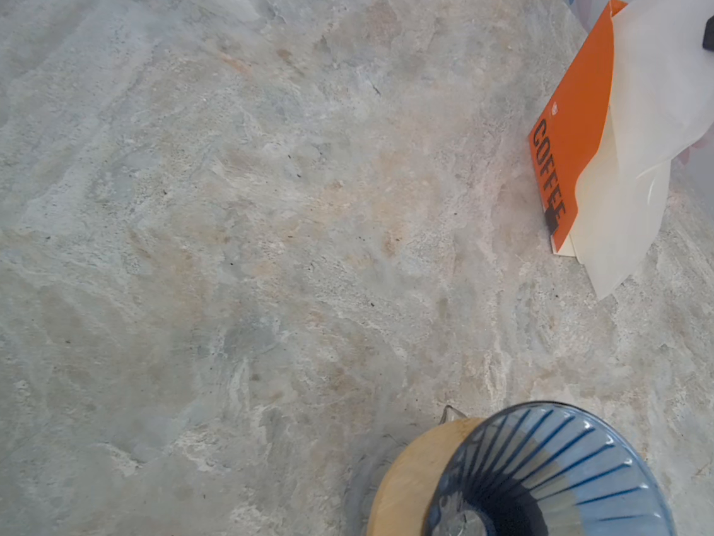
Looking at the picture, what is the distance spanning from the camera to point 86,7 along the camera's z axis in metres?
0.377

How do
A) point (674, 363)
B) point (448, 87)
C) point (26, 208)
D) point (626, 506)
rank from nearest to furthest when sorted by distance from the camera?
1. point (626, 506)
2. point (26, 208)
3. point (674, 363)
4. point (448, 87)

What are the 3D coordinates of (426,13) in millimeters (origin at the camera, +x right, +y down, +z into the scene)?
(76, -241, 460)

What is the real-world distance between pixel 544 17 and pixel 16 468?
23.91 inches

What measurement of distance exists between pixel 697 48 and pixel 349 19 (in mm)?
296

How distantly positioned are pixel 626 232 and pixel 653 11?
0.142m

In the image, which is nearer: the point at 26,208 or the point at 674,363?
the point at 26,208

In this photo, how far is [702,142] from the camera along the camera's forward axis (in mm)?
486

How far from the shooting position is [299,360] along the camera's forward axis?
29.3cm

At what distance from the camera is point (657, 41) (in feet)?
0.888

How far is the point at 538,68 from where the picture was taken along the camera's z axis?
18.33 inches

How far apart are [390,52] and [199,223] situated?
0.784ft

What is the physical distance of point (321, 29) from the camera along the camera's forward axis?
0.419m

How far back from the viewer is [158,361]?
27.9 centimetres

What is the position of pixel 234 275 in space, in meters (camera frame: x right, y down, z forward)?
(-0.080, 0.007, 0.309)

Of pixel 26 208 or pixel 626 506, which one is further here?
pixel 26 208

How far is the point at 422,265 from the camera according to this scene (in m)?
0.340

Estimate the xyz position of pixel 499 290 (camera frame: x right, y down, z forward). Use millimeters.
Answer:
(121, 18, 344)

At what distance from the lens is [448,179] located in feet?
1.245

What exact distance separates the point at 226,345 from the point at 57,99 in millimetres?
198

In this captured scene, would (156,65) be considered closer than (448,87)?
Yes

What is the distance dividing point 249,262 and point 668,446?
0.366 meters

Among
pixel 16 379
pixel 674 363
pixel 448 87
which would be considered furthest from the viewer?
pixel 448 87
